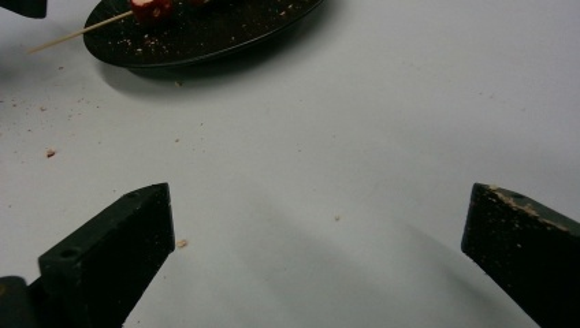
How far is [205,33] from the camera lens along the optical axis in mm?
222

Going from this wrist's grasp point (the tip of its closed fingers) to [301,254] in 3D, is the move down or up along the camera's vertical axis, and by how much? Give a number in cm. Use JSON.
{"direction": "down", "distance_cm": 3.0}

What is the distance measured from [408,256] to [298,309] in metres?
0.045

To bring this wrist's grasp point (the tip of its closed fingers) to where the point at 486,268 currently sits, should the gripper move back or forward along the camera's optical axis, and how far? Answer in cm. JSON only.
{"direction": "back", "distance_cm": 3.5}

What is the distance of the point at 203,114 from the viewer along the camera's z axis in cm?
18.2

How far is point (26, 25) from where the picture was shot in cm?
32.2

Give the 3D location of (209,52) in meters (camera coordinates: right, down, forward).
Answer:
(-0.051, -0.071, 0.189)

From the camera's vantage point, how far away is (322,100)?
17.1 centimetres

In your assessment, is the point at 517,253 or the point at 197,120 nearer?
the point at 517,253

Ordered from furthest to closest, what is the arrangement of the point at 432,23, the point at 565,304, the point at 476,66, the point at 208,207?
the point at 432,23 → the point at 476,66 → the point at 208,207 → the point at 565,304

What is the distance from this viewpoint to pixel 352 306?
10.4 centimetres

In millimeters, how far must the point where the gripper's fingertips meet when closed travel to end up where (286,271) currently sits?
37

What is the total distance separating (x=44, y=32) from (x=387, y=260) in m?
0.387

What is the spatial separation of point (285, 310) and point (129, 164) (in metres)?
0.119

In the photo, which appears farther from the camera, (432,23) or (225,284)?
(432,23)

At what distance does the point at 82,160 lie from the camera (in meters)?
0.175

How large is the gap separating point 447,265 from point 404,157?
0.050 metres

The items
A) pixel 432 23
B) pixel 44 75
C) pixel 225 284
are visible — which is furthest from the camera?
pixel 44 75

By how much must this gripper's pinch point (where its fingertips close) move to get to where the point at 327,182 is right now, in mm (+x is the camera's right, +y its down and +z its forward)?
(9, 2, 25)

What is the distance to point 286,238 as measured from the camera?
124 millimetres

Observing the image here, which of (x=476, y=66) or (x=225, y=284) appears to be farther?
(x=476, y=66)

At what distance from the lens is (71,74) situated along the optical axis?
240 mm

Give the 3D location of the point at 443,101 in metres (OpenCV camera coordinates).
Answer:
(0.080, -0.032, 0.154)

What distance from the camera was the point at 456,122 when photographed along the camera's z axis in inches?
5.71

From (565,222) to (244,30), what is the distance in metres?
0.205

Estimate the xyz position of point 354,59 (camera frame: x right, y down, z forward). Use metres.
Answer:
(0.042, -0.066, 0.189)

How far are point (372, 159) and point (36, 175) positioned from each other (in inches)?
7.55
